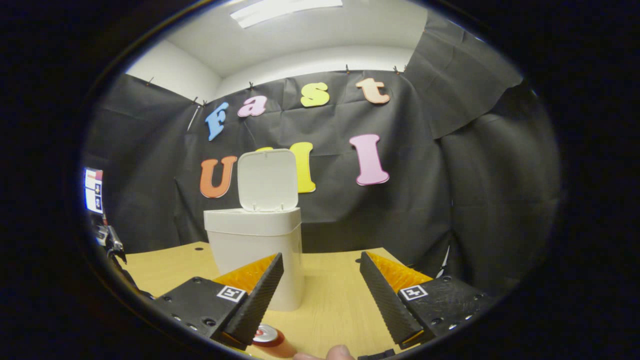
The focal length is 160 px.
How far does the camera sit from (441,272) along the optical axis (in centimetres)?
63.0

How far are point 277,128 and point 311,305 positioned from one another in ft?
3.338

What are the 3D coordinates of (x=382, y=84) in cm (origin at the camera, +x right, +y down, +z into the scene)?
(40.6, -78.6, 81.4)

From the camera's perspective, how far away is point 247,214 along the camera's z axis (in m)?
0.264

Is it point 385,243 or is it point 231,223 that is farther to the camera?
point 385,243

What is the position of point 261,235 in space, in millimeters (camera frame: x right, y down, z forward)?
(-111, 101, 263)

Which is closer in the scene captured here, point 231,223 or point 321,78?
point 231,223

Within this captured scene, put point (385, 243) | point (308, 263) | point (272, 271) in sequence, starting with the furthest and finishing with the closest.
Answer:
1. point (385, 243)
2. point (308, 263)
3. point (272, 271)

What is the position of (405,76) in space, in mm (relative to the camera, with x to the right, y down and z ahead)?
(593, -889, 755)

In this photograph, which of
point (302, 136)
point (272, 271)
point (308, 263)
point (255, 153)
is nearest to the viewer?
point (272, 271)

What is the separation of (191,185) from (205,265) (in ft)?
2.411

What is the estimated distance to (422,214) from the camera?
695 mm

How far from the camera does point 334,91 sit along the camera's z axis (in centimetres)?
90.5

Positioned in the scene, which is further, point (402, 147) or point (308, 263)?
point (402, 147)

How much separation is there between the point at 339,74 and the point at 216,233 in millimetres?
1320

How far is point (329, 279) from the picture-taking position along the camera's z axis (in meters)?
0.468

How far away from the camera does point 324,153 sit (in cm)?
84.4

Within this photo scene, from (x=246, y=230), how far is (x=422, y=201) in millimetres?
791

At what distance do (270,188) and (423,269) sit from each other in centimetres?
93.4

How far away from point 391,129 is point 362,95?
1.144 ft

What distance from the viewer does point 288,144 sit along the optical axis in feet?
2.904

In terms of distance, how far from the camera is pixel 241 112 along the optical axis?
0.973 meters

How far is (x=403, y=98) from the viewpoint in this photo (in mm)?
757
